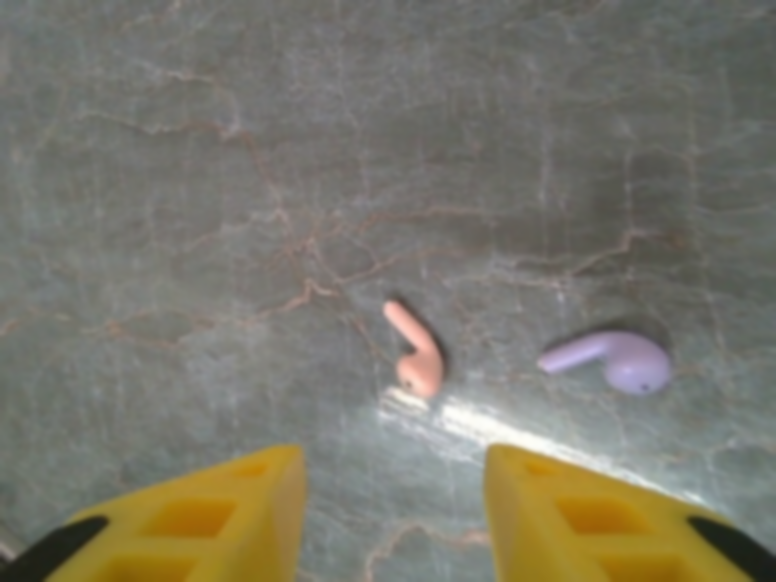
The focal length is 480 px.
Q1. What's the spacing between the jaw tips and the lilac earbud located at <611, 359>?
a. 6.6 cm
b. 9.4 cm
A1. a

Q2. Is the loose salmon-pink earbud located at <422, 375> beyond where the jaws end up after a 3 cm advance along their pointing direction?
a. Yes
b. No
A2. a

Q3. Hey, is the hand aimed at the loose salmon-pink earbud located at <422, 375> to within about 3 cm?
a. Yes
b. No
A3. a

